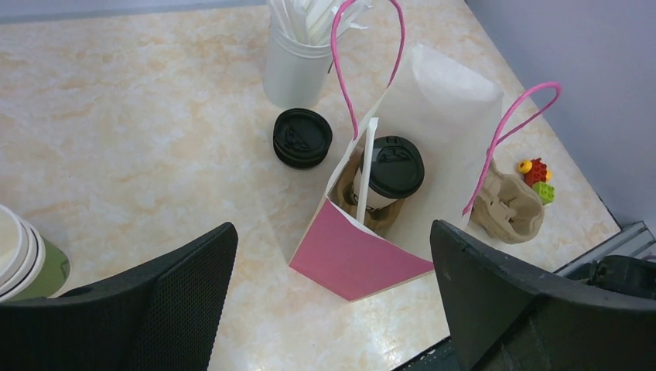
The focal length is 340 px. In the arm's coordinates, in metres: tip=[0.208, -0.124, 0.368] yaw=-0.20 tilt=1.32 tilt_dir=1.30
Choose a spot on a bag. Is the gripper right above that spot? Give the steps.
Bag: at (435, 108)
Going straight down, the gripper lands at: (267, 306)
Gap right in the image ≈ 0.165 m
Gap up in the image ≈ 0.209 m
Image right, in the arm's axes = (cos(yaw), sin(yaw)) = (cos(-0.20), sin(-0.20)) = (0.980, -0.199)
Image up, in the arm's axes = (-sin(yaw), cos(yaw)) = (0.199, 0.980)
Move = gap right × image right + gap up × image up = 0.165 × (0.980, -0.199) + 0.209 × (0.199, 0.980) = (0.203, 0.172) m
New position = tip + move = (0.208, -0.124) + (0.203, 0.172) = (0.411, 0.048) m
Distance to move = √(0.203² + 0.172²) = 0.266 m
Lined up (within 0.02 m)? 0.266 ≥ 0.02, so no
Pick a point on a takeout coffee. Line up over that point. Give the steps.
Takeout coffee: at (397, 164)
Going straight down, the gripper lands at: (267, 306)
Gap right in the image ≈ 0.144 m
Gap up in the image ≈ 0.168 m
Image right, in the arm's axes = (cos(yaw), sin(yaw)) = (cos(-0.20), sin(-0.20)) = (0.980, -0.199)
Image up, in the arm's axes = (-sin(yaw), cos(yaw)) = (0.199, 0.980)
Move = gap right × image right + gap up × image up = 0.144 × (0.980, -0.199) + 0.168 × (0.199, 0.980) = (0.175, 0.136) m
New position = tip + move = (0.208, -0.124) + (0.175, 0.136) = (0.383, 0.012) m
Distance to move = √(0.175² + 0.136²) = 0.222 m
Lined up already (within 0.02 m)? 0.222 ≥ 0.02, so no
